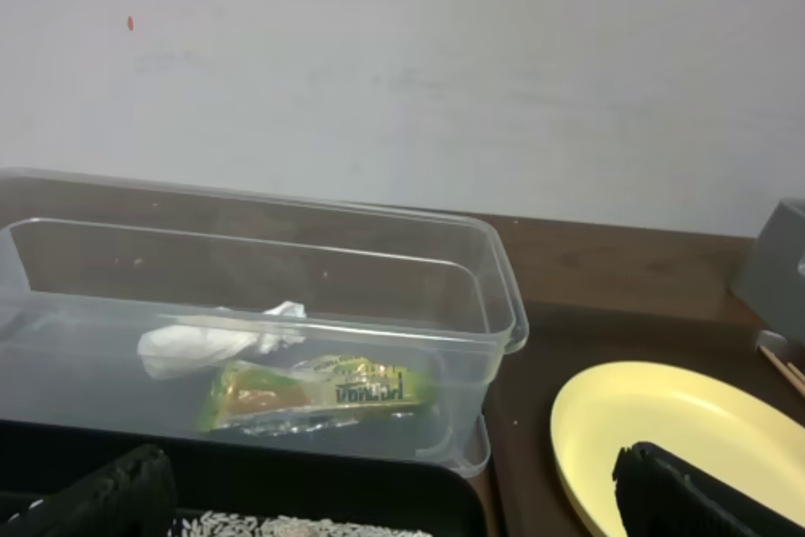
the plate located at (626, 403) horizontal side vs hand: Right
the white tissue depth along approach from fingertips: 5.5 inches
the white tissue side-to-side offset from the gripper axis: Left by 4.0 inches
